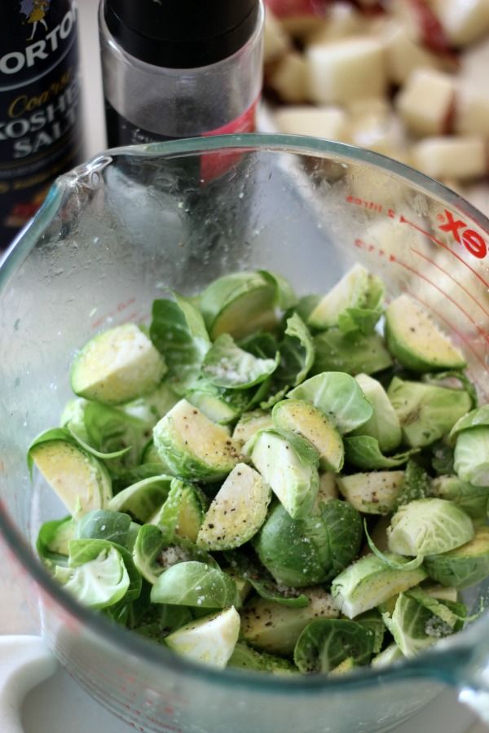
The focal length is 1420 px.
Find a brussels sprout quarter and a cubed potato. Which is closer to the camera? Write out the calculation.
Brussels sprout quarter: pixel (117, 366), depth ≈ 40.6 cm
Cubed potato: pixel (345, 70), depth ≈ 53.2 cm
Depths: 40.6 < 53.2
Answer: brussels sprout quarter
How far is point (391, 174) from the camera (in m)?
0.41
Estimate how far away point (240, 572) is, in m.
0.39
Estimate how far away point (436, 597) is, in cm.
38.5
